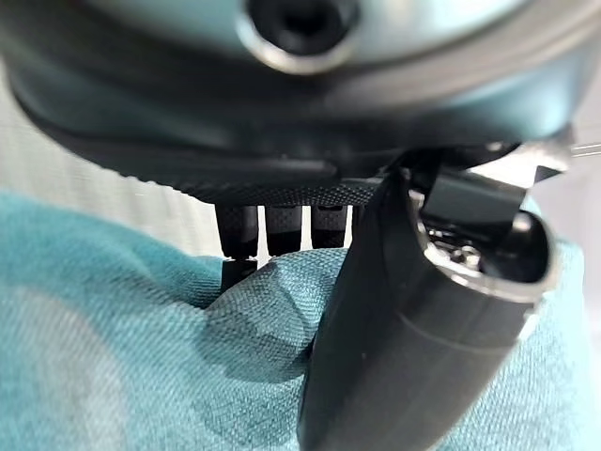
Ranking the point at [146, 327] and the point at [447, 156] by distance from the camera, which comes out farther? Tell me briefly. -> The point at [146, 327] is the farther one.
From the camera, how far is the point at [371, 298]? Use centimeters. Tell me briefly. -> Roughly 6.7 centimeters from the viewpoint.
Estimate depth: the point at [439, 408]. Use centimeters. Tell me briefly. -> I'd say 7.1 centimeters.
